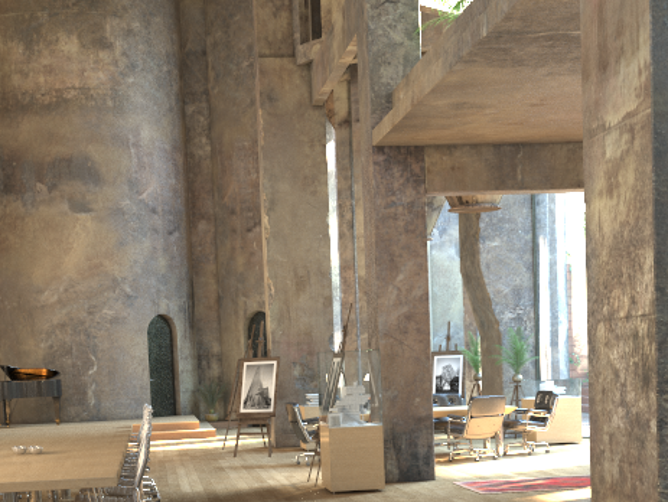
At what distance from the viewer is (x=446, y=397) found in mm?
19018

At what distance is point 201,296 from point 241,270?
4.67ft

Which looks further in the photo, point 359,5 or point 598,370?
point 359,5

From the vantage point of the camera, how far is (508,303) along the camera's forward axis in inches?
849

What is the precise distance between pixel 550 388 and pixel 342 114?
981 cm

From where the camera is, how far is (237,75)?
2919cm

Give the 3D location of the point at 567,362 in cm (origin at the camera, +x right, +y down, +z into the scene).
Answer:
(598, 285, 3249)

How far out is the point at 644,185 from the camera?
728 cm

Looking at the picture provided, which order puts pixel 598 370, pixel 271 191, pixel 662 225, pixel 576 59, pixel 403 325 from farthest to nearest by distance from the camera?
pixel 271 191 → pixel 403 325 → pixel 576 59 → pixel 598 370 → pixel 662 225

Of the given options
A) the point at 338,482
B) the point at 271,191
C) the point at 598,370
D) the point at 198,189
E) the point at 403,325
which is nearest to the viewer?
the point at 598,370

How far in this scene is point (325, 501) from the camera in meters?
12.9

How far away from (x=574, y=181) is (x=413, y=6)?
271cm

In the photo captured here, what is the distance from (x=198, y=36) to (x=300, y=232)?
10.0 meters

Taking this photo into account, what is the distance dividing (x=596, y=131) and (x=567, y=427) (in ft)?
39.6

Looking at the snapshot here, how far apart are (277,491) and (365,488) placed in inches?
44.4

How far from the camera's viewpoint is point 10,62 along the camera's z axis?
27.9 meters

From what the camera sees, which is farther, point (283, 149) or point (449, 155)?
point (283, 149)

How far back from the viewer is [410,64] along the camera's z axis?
1499 centimetres

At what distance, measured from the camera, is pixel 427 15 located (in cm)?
1828

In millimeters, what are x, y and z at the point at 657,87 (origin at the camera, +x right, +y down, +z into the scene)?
(1768, -874, 7208)

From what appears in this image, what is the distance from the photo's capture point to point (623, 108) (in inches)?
299

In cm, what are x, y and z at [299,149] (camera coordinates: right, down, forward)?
(-58, -165, 2180)
